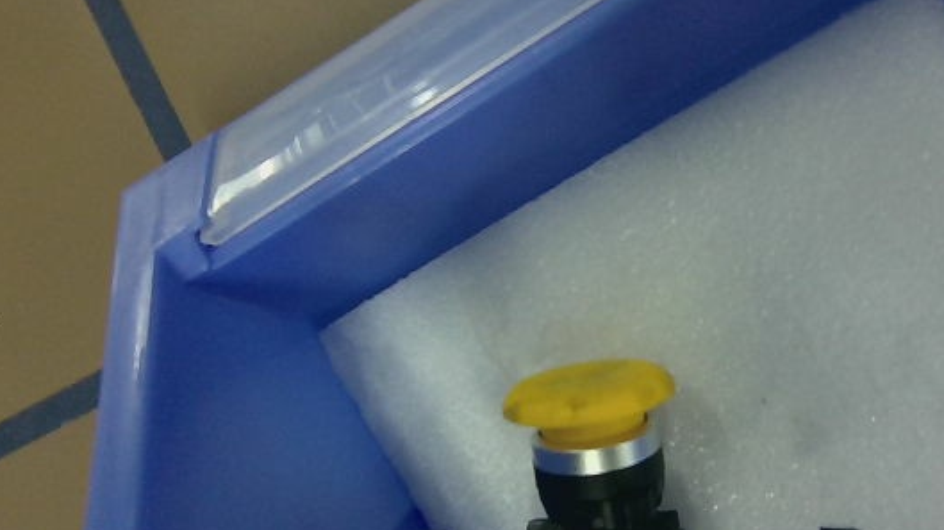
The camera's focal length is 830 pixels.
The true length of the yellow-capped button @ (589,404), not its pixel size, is 3.8 cm.
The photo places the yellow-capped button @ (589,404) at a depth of 17.8 cm.
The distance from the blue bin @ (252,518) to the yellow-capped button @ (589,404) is 7.0 cm.
